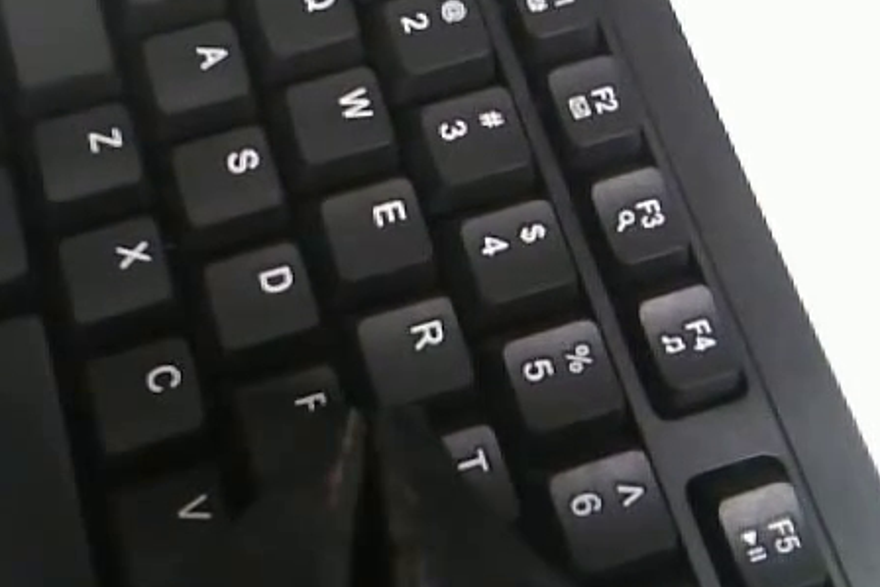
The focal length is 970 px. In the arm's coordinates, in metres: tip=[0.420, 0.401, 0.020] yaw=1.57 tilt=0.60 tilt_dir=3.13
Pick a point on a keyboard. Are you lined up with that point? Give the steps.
Keyboard: pixel (6, 452)
Spot straight below the gripper: (364, 524)
Gap right in the image ≈ -0.050 m
Gap up in the image ≈ 0.009 m
Image right, in the arm's axes = (cos(yaw), sin(yaw)) = (cos(1.57), sin(1.57)) = (0.001, 1.000)
Image up, in the arm's axes = (-sin(yaw), cos(yaw)) = (-1.000, 0.001)
Move = gap right × image right + gap up × image up = -0.050 × (0.001, 1.000) + 0.009 × (-1.000, 0.001) = (-0.009, -0.050) m
Target = tip + move = (0.420, 0.401) + (-0.009, -0.050) = (0.411, 0.351) m
Distance to move = √((-0.009)² + (-0.050)²) = 0.051 m
Lined up (within 0.02 m)? 0.051 ≥ 0.02, so no
